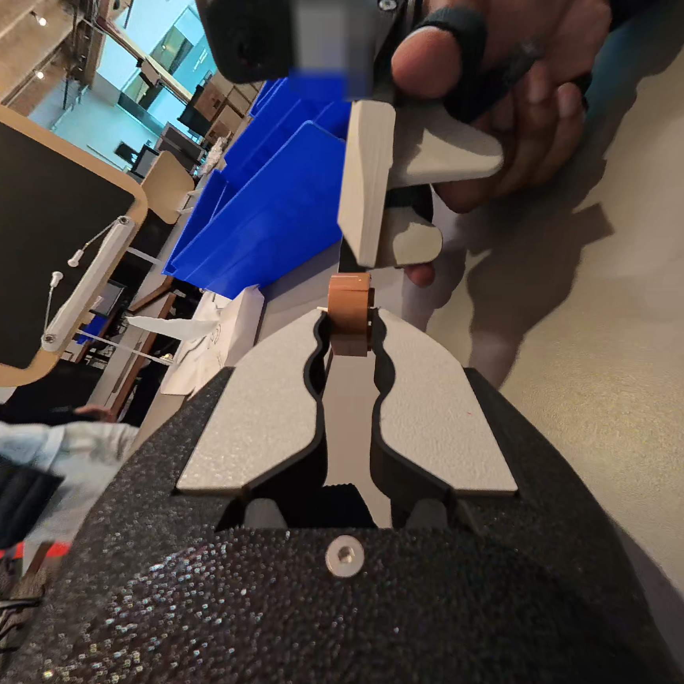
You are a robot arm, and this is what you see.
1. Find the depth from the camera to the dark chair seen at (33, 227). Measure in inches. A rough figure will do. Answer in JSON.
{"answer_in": 17}
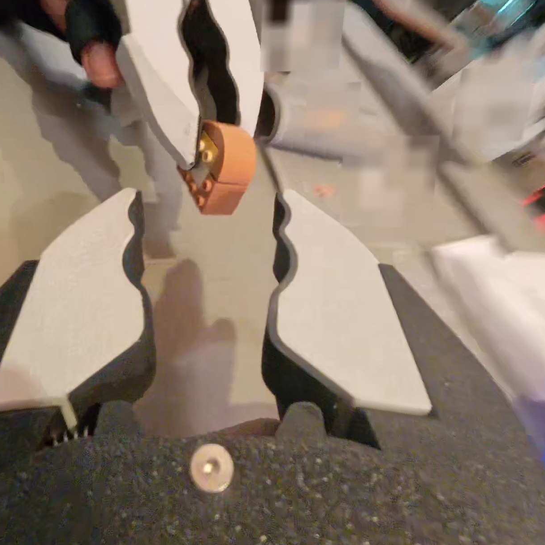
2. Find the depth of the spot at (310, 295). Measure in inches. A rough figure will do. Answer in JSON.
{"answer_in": 3}
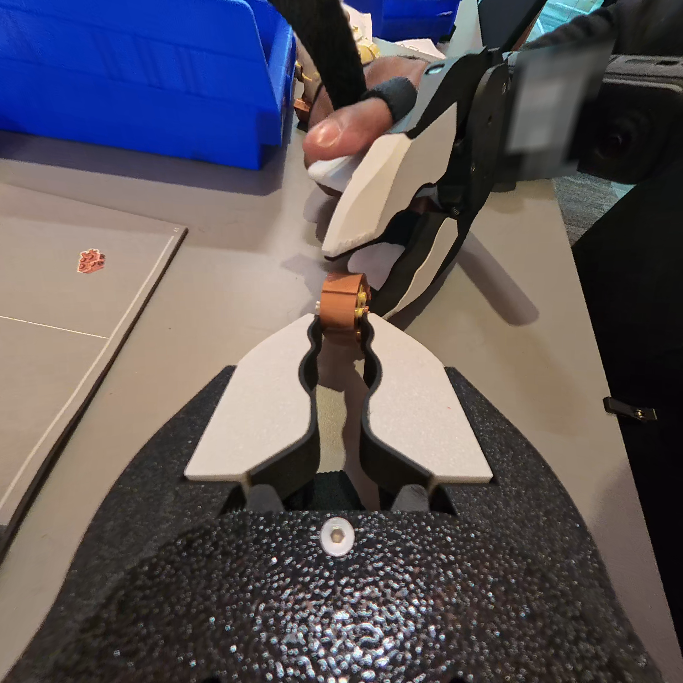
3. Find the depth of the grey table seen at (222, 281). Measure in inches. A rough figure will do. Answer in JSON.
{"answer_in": 8}
